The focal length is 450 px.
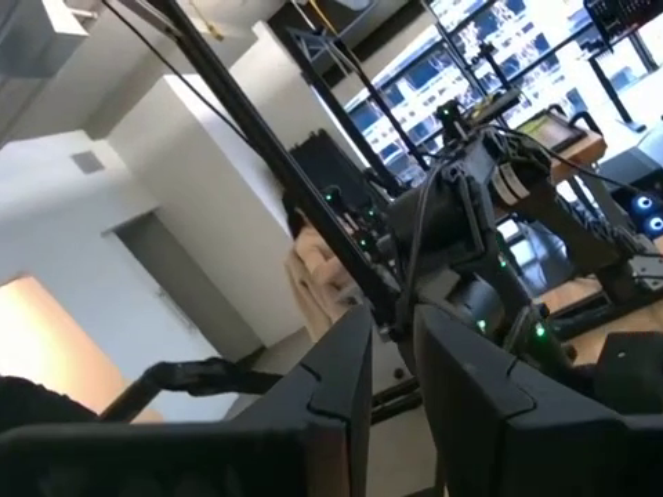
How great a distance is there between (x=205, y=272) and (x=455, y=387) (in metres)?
5.467

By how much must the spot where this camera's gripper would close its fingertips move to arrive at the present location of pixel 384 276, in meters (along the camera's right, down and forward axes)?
(0.084, 0.035, 0.738)

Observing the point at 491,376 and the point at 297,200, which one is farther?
the point at 297,200

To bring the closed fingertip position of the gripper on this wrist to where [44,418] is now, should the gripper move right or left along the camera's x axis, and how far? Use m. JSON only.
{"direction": "left", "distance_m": 0.384}

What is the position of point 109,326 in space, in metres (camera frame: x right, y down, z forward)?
(-1.932, 0.682, 4.053)

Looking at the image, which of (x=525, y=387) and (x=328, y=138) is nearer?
(x=525, y=387)

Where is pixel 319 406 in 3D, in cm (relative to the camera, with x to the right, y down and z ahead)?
(-0.1, 2.1, 6.1)

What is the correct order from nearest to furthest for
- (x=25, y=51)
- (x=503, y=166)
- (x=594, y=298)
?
(x=503, y=166) < (x=594, y=298) < (x=25, y=51)

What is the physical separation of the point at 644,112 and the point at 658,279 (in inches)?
157.63

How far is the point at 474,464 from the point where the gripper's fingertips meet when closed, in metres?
0.041

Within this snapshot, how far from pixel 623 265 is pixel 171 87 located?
4.757m

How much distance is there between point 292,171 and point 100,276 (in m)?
4.018

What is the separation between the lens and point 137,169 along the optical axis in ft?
16.899

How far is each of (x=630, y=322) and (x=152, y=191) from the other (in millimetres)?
5175

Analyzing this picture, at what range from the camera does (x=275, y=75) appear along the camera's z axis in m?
4.664

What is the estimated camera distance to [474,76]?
444.3 cm

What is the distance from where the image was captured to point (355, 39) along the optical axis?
4815 mm

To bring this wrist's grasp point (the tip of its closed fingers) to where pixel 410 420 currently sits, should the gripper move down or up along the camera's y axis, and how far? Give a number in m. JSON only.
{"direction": "down", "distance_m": 0.322}

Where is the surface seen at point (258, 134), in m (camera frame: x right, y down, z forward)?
(-0.120, -0.191, 0.762)

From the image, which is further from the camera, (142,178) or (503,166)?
(142,178)

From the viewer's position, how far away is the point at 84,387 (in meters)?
3.618

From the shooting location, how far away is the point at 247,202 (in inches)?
189.20

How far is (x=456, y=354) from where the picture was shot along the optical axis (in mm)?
79

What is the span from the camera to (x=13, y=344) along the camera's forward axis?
3421 mm

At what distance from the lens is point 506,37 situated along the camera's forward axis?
421.0 cm

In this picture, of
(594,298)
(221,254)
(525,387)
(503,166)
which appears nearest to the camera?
(525,387)

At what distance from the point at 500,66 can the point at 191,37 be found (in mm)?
4315
